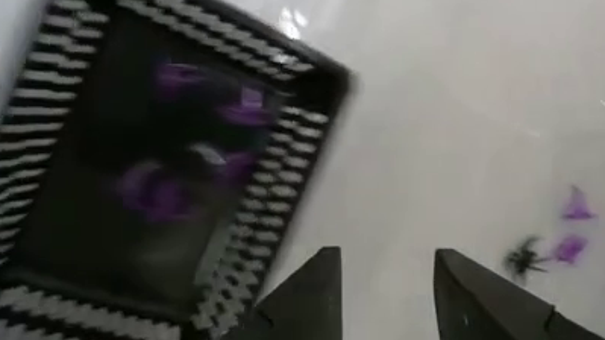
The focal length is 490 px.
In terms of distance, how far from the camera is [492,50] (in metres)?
0.27

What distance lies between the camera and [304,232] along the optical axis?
0.866 ft

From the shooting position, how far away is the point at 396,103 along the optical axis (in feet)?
0.86

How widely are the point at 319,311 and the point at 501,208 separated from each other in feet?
0.81

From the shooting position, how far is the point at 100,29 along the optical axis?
0.21 m

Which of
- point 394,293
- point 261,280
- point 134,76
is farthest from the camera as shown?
point 394,293

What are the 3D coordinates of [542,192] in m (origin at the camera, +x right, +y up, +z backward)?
(0.151, -0.014, -0.296)

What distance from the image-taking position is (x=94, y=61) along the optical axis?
0.720ft

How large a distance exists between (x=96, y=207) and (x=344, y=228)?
0.406ft

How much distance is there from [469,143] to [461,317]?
0.21 m

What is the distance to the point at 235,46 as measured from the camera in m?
0.21

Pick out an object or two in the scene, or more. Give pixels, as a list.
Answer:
- black mesh basket [144, 195]

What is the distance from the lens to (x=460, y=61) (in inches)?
10.50

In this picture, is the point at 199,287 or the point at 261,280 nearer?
the point at 261,280

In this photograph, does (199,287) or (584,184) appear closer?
(199,287)

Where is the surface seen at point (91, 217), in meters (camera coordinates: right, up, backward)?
(-0.096, -0.022, -0.233)

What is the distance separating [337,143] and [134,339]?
135 millimetres

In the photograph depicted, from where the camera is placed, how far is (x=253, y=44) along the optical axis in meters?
0.20
